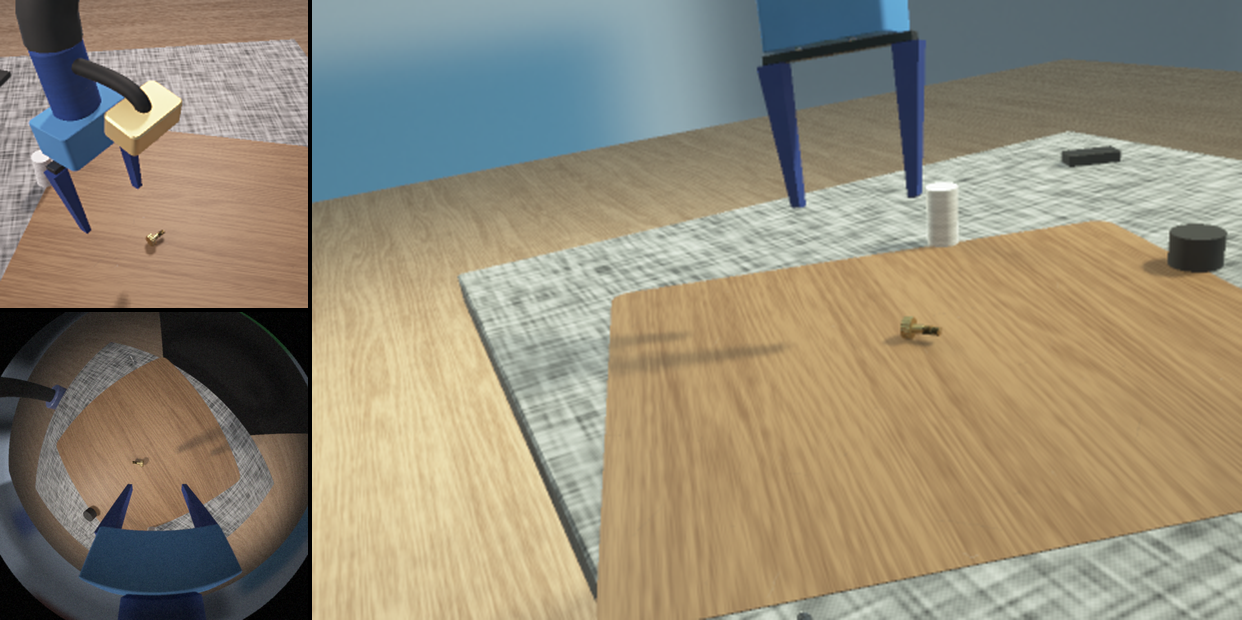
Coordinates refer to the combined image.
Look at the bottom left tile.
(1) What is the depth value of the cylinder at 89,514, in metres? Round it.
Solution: 0.26 m.
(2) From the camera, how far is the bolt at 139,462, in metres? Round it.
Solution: 0.23 m.
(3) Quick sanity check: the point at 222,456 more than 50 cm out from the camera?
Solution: No.
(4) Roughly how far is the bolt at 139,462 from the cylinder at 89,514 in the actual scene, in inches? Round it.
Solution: 8 in.
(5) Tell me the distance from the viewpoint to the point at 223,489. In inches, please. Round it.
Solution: 9 in.
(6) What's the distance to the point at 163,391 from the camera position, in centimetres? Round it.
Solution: 20 cm.
